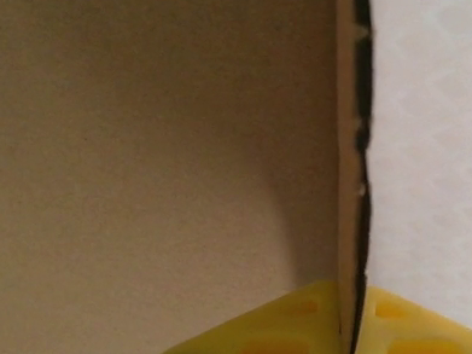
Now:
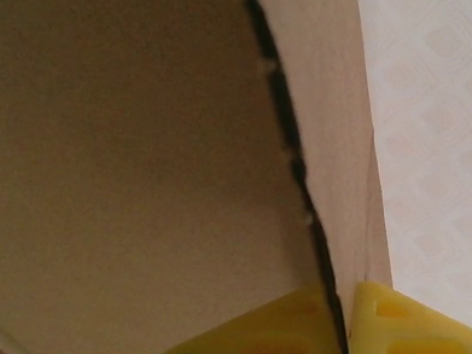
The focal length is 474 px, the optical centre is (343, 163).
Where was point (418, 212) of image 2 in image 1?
[396, 9]
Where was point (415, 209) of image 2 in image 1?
[393, 6]
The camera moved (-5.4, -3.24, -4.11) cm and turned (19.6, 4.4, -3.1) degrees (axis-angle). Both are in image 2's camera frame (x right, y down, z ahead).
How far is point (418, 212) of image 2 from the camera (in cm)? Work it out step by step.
Same point in image 1: (396, 9)
Lens distortion: small
Without the rotation = (396, 9) rotated by (-19.6, -4.4, 3.1) degrees = (361, 179)
Parallax in x = 361 - 418 = -57 px
Pixels from centre = 361 - 343 = 18 px
Depth = (focal length * move right - pixels from centre * move ahead) / parallax = (474 * (-5.4) - 18 * (-4.11)) / (-57) = (-2559.6 - (-73.98)) / (-57) = -2485.62 / (-57) = 43.6 cm
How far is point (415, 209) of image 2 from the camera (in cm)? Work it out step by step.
Same point in image 1: (393, 6)
Lens distortion: small
Without the rotation = (393, 6) rotated by (-19.6, -4.4, 3.1) degrees = (358, 176)
Parallax in x = 358 - 415 = -57 px
Pixels from centre = 358 - 343 = 15 px
Depth = (focal length * move right - pixels from centre * move ahead) / parallax = (474 * (-5.4) - 15 * (-4.11)) / (-57) = (-2559.6 - (-61.65)) / (-57) = -2497.95 / (-57) = 43.8 cm
